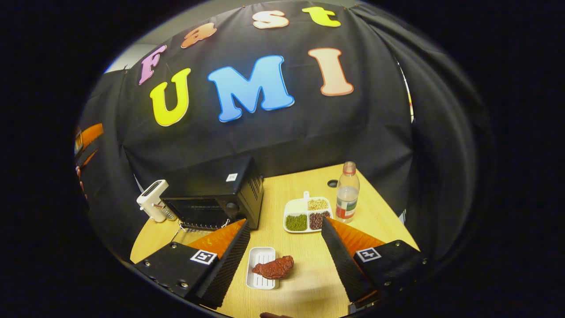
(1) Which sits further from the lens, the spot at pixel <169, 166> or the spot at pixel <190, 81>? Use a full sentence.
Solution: Checking the spot at pixel <190, 81> against the spot at pixel <169, 166>, the farther from the camera turns out to be the spot at pixel <169, 166>.
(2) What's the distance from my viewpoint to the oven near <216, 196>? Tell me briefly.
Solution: The oven near <216, 196> sits 33.7 cm from the camera.
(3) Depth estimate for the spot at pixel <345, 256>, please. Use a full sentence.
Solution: In camera coordinates, the spot at pixel <345, 256> has a depth of 7.0 cm.
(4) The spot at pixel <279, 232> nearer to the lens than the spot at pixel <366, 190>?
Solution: yes
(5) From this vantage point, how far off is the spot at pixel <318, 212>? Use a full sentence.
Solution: Looking through the camera, the spot at pixel <318, 212> is about 42.3 cm away.
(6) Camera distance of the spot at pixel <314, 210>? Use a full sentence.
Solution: The range from the camera to the spot at pixel <314, 210> is 43.1 cm.
